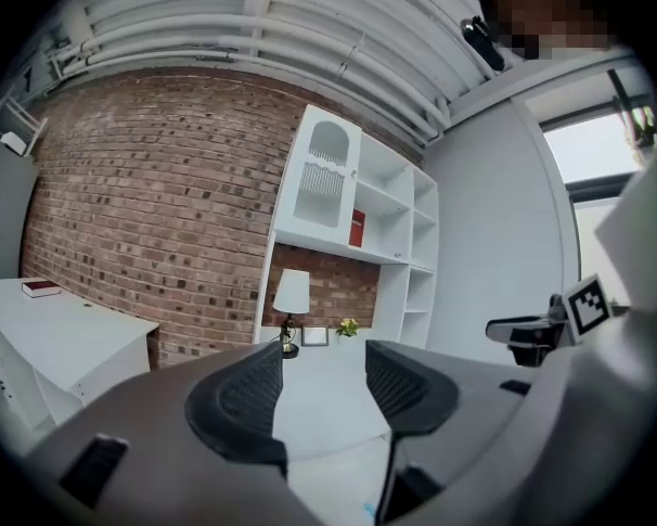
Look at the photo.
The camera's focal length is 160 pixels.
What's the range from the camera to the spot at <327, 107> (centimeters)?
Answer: 101 centimetres
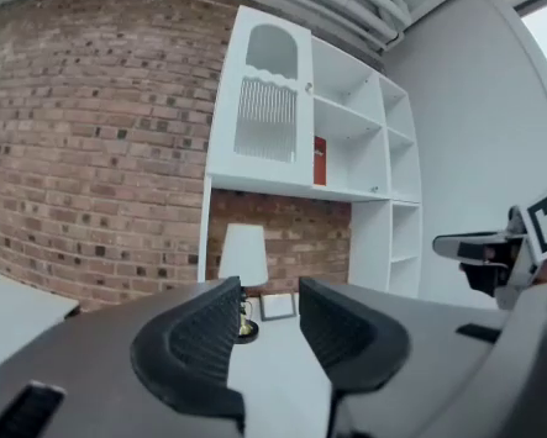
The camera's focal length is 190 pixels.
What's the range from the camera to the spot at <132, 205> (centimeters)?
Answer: 63 centimetres
